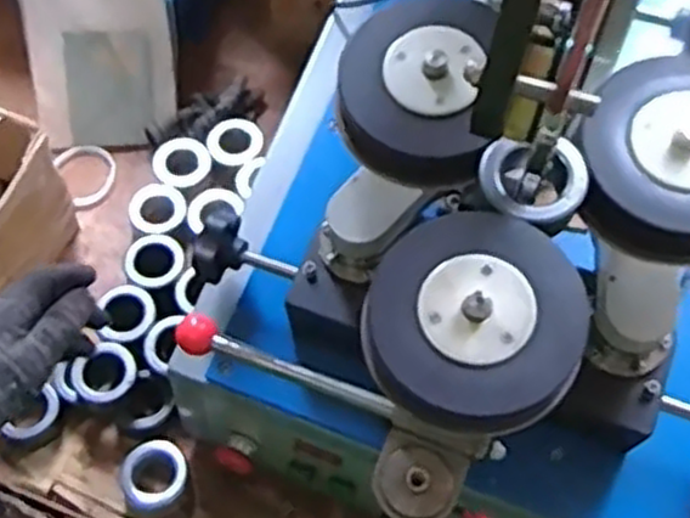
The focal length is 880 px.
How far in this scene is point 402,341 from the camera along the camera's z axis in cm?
55.2

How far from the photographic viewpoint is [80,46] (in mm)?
1050

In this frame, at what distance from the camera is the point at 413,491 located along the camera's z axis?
61.4cm

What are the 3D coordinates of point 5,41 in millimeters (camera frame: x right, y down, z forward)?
(-466, -298, 1195)

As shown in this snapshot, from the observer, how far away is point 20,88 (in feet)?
3.763

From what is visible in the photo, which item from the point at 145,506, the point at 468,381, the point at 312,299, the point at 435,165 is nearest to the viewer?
the point at 468,381

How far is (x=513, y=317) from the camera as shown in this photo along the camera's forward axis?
0.545 m

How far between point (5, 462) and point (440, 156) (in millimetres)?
584

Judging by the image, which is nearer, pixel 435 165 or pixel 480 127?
pixel 480 127

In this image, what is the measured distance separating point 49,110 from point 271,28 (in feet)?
1.002

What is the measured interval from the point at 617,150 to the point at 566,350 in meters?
0.147

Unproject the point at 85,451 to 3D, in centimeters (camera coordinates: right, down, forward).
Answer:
(-27.4, 20.4, 91.3)

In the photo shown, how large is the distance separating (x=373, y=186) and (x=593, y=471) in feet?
0.950

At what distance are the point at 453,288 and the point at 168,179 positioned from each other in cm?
57.3

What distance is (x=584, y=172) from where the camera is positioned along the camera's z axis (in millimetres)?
587

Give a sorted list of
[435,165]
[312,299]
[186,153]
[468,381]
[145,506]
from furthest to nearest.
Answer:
[186,153]
[145,506]
[312,299]
[435,165]
[468,381]

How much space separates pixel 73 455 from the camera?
0.910 m

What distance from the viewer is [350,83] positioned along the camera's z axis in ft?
2.087

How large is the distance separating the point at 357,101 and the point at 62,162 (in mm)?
567

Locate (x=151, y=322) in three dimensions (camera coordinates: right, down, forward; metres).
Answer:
(-0.204, 0.067, 0.917)

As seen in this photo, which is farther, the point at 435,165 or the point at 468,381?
the point at 435,165

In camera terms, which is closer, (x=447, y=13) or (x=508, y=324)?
(x=508, y=324)

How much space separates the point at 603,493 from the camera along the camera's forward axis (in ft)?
2.327
